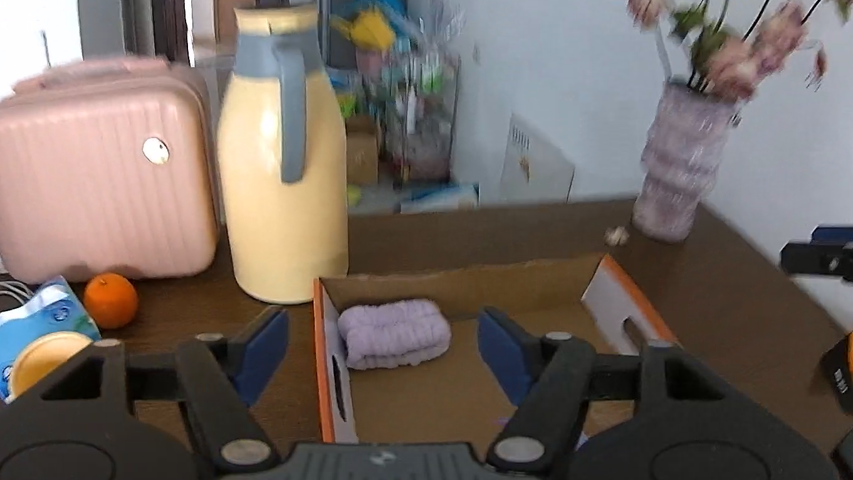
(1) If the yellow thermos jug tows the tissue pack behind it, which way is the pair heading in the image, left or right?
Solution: Right.
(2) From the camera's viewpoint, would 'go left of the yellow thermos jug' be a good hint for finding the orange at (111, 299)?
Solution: Yes.
